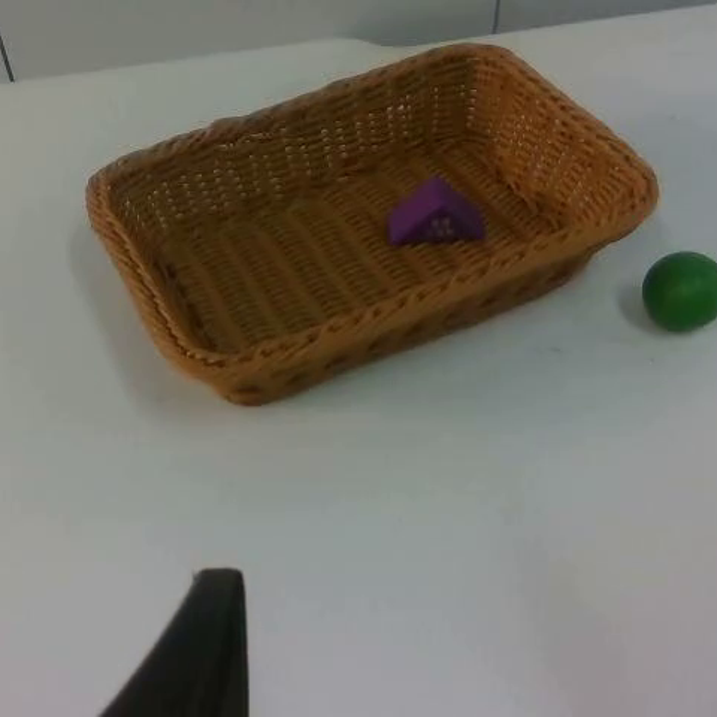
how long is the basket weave Physically, the basket weave is about 30.3 centimetres in length.
